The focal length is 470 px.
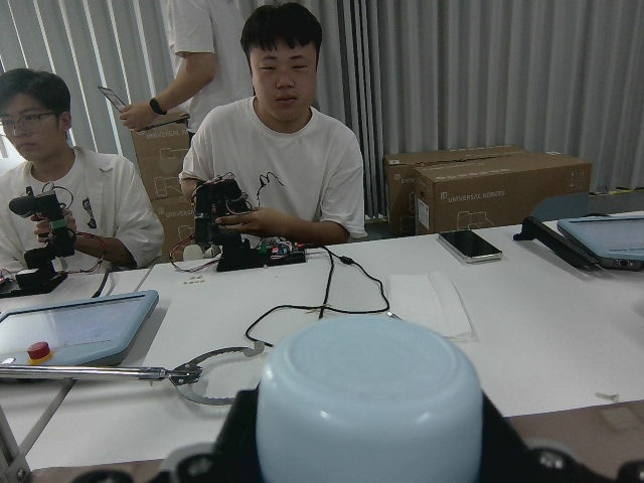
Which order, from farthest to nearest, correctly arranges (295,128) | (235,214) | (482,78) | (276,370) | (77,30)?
(482,78) → (77,30) → (295,128) → (235,214) → (276,370)

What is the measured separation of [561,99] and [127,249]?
3149 mm

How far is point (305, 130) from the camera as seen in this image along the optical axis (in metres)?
1.33

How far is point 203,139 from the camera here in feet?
4.51

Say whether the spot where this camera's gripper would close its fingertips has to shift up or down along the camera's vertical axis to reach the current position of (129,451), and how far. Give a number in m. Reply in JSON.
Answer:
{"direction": "down", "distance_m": 0.193}

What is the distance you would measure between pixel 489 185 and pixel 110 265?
80.40 inches

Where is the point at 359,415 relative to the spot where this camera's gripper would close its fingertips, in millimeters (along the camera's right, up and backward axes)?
(-4, 20, 59)

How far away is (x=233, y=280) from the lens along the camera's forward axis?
98.3 centimetres

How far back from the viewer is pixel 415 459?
0.10m

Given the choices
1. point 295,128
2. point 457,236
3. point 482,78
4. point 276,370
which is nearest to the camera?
point 276,370

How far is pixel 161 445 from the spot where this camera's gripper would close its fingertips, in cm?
49.1

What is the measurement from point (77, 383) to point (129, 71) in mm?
2779

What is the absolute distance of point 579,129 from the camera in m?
3.38

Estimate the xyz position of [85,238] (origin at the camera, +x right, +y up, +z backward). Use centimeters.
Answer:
(-60.4, 0.7, -118.1)

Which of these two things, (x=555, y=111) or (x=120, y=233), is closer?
(x=120, y=233)

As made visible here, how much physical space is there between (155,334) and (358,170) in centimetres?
83.2

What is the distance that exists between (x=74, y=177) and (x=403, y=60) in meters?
2.42

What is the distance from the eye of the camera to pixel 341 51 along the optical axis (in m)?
3.07

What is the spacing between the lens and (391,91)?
10.546ft

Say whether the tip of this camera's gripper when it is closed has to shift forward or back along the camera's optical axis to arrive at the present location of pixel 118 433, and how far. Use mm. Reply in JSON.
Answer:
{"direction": "forward", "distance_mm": 428}

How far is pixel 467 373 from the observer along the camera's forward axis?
0.12 metres

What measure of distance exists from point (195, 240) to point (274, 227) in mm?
260

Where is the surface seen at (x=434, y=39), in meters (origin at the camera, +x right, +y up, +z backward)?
(0.734, 1.347, -3.121)

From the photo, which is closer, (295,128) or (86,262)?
(86,262)

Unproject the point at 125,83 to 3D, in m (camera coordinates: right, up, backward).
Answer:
(-1.282, 1.022, -3.013)

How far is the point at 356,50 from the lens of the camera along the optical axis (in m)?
3.07

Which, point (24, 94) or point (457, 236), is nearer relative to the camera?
point (457, 236)
